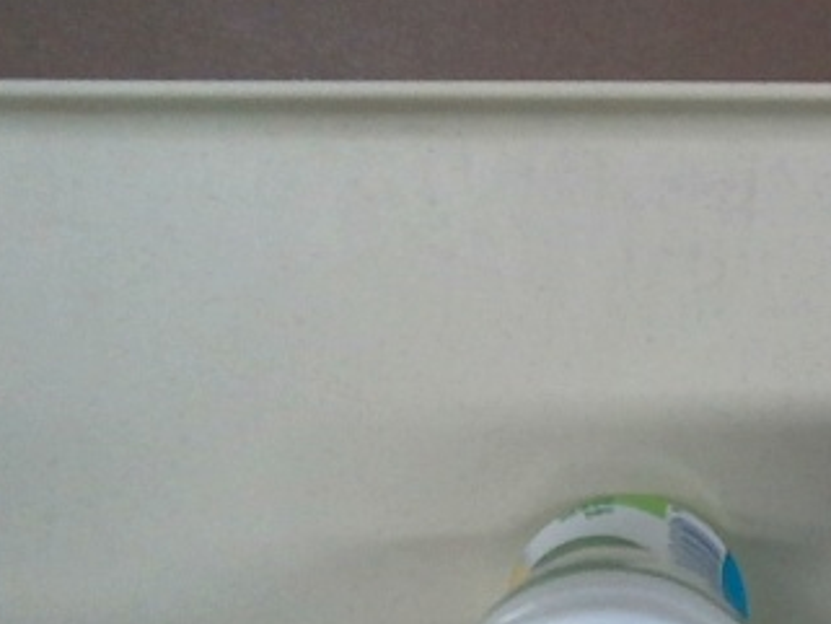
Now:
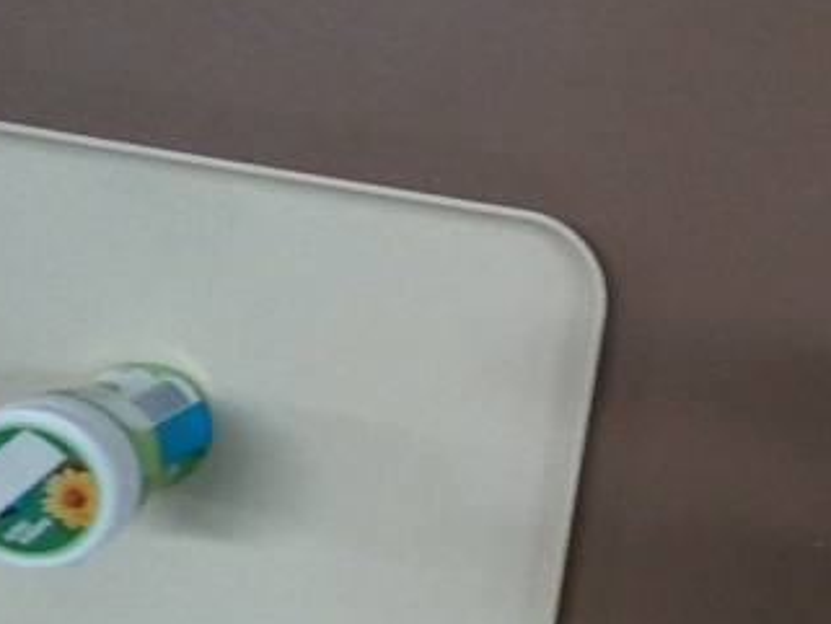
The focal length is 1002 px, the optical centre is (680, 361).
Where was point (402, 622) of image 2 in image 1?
out of view
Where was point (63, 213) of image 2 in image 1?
[447, 243]
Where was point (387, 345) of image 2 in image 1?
out of view
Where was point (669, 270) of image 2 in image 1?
out of view
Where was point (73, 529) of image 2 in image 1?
out of view
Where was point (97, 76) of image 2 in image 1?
out of view
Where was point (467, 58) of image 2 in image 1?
out of view
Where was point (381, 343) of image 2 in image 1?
out of view
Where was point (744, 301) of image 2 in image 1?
out of view
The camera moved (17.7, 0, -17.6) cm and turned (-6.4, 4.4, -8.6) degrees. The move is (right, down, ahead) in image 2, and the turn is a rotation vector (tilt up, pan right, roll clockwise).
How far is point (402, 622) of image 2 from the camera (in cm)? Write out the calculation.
Same point in image 1: out of view, so can't triangulate
Depth by eye ≈ 41.9 cm
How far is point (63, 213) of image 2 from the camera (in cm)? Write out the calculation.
Same point in image 1: (447, 243)
Lens distortion: small
Without the rotation = (447, 243) rotated by (6.4, -4.4, 8.6) degrees = (388, 83)
Shift in x = 388 − 63 = 325 px
Pixels from centre = 388 − 680 = -292 px
Depth = (focal length × move right − pixels from centre × move ahead) / shift = (1002 × 17.7 − (-292) × (-17.6)) / 325 = (17735.4 − 5139.2) / 325 = 12596.2 / 325 = 38.8 cm
